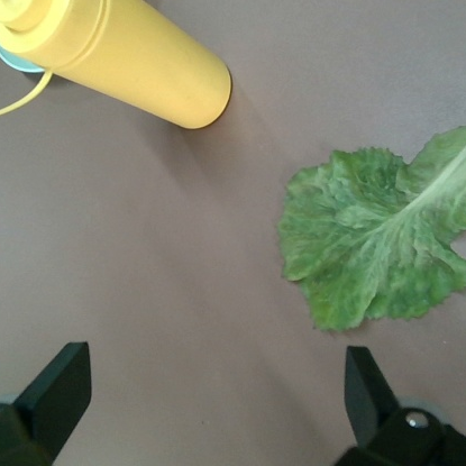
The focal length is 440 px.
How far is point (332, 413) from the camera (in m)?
0.289
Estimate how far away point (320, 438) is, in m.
0.291
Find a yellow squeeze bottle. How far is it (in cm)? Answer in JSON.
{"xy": [60, 14], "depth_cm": 20.6}
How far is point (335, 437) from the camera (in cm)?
28.7
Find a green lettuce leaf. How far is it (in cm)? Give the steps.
Position in the image: (368, 225)
Edge pixels: (391, 153), (437, 303)
Apparent size = √((437 - 391)² + (303 - 153)²) = 157 px
Physical size ≈ 10.0 cm
Depth = focal length × physical size / apparent size = 440 × 10.0 / 157 = 28.0 cm
